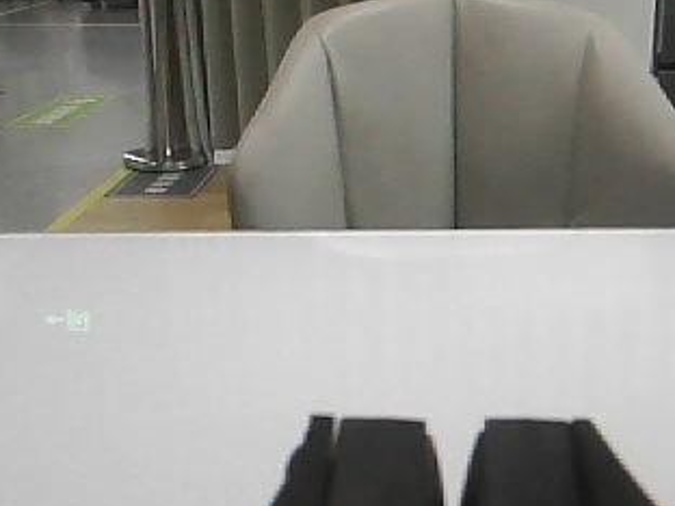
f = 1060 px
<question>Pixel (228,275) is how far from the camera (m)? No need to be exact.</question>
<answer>About 0.79 metres.</answer>
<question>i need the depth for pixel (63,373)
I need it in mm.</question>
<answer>640 millimetres from the camera.</answer>
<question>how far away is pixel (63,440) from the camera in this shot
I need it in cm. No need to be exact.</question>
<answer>Approximately 57 centimetres.</answer>
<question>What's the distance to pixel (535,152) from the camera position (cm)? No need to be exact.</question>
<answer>About 113 centimetres.</answer>
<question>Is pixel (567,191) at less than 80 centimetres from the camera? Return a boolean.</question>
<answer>false</answer>
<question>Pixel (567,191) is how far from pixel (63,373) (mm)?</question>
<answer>The distance is about 642 millimetres.</answer>
